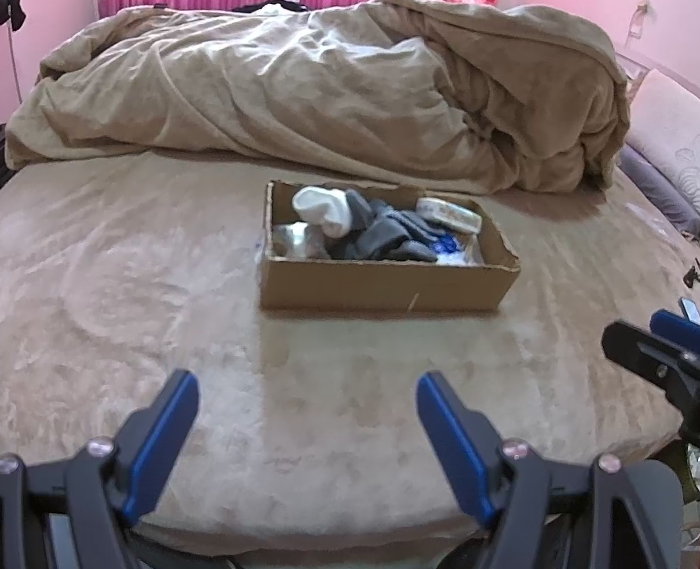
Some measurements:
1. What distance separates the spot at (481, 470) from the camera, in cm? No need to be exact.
7
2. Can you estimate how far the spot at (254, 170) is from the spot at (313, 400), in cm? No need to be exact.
37
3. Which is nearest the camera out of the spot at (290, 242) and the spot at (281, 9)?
spot at (290, 242)
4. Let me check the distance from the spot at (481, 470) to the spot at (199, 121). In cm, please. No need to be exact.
55
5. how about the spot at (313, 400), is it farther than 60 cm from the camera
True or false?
False.
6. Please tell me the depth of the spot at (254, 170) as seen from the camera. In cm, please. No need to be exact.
50
